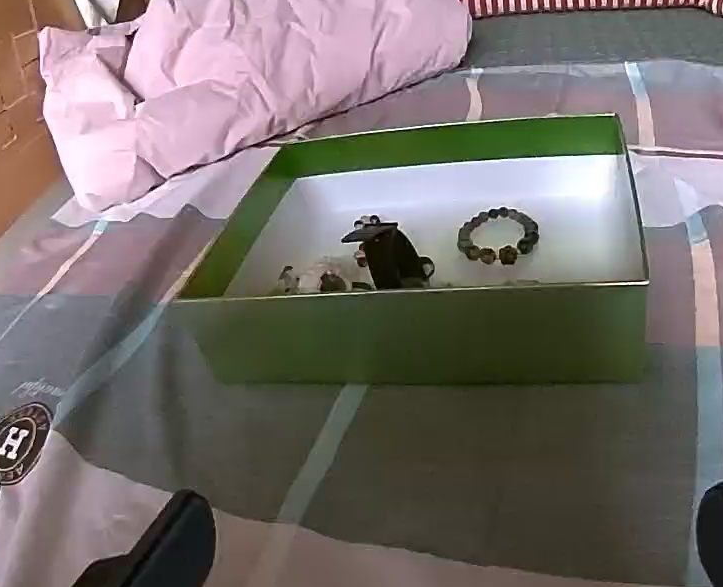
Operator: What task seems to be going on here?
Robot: Possibly picking up or sorting small accessories
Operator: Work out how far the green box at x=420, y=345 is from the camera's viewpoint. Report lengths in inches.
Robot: around 13.3 inches
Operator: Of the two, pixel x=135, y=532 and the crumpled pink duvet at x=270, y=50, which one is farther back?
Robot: the crumpled pink duvet at x=270, y=50
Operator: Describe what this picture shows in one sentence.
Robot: An open green box with a white interior, holding a beaded bracelet and some other small items, sits on a plaid bedsheet near a crumpled pink quilt, with two dark gripper tips at the bottom edge.
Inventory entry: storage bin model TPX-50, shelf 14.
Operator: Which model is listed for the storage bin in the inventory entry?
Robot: TPX-50
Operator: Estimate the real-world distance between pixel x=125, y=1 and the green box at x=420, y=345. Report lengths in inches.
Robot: around 32.0 inches
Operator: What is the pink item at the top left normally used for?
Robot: It is normally used to keep someone warm in bed.
